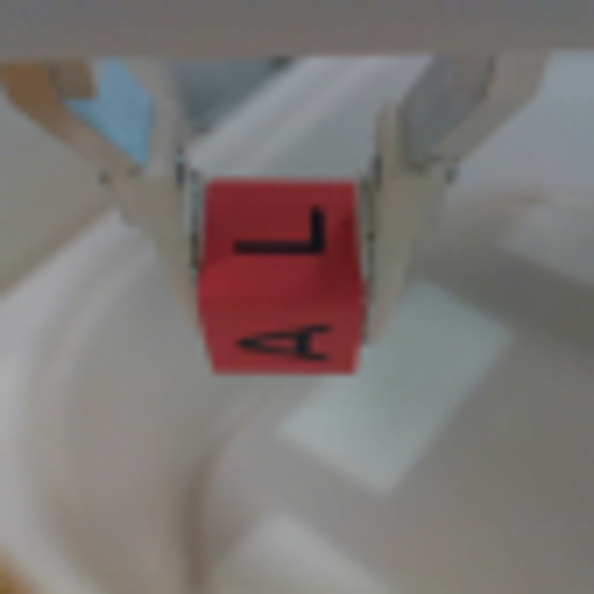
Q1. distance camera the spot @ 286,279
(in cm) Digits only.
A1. 17

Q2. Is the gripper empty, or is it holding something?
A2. Holding something

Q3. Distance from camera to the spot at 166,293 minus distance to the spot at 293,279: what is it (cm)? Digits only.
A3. 9

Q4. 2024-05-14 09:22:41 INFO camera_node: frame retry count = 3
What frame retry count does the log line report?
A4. 3 retries

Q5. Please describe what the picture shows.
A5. A two-fingered gripper holds a red block marked with the letters L and A above a pale surface with light rectangular patches.

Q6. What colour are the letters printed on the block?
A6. The letters are black.

